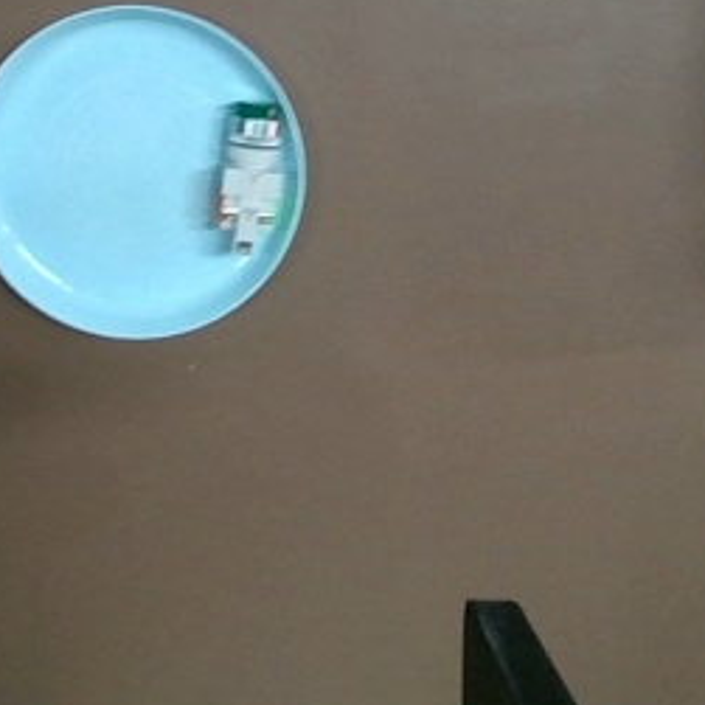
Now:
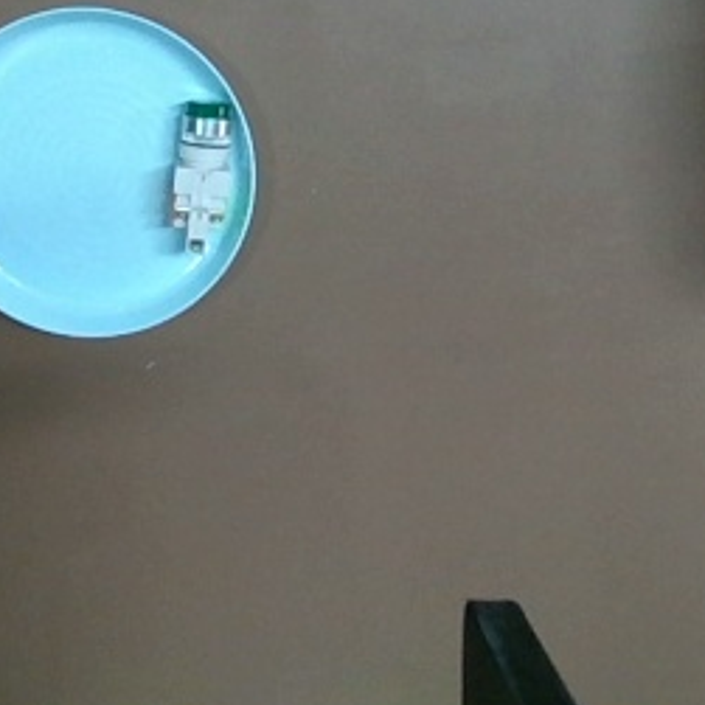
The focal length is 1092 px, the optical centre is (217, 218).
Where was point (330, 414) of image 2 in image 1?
[371, 418]
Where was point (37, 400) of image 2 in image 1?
[77, 401]
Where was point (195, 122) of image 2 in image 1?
[244, 122]
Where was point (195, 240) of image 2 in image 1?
[242, 241]
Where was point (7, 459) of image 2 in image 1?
[44, 460]
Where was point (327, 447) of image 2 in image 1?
[368, 451]
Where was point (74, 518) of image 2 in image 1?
[111, 520]
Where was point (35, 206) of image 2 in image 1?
[79, 205]
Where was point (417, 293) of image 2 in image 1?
[462, 297]
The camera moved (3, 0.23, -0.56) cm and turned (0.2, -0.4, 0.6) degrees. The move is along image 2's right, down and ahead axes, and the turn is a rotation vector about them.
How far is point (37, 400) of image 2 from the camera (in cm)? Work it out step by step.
Same point in image 1: (77, 401)
Lens distortion: small
Without the rotation = (77, 401) rotated by (-0.2, 0.4, -0.6) degrees = (87, 406)
Parallax in x = 87 - 37 = 50 px
Pixels from centre = 87 - 217 = -130 px
Depth = (focal length * move right - pixels from centre * move ahead) / parallax = (1092 * 3 - (-130) * (-0.56)) / 50 = (3276 - 72.8) / 50 = 3203.2 / 50 = 64.1 cm
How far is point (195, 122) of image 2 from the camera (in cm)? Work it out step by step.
Same point in image 1: (244, 122)
Lens distortion: small
Without the rotation = (244, 122) rotated by (-0.2, 0.4, -0.6) degrees = (251, 126)
Parallax in x = 251 - 195 = 56 px
Pixels from centre = 251 - 217 = 34 px
Depth = (focal length * move right - pixels from centre * move ahead) / parallax = (1092 * 3 - 34 * (-0.56)) / 56 = (3276 - (-19.04)) / 56 = 3295.04 / 56 = 58.8 cm
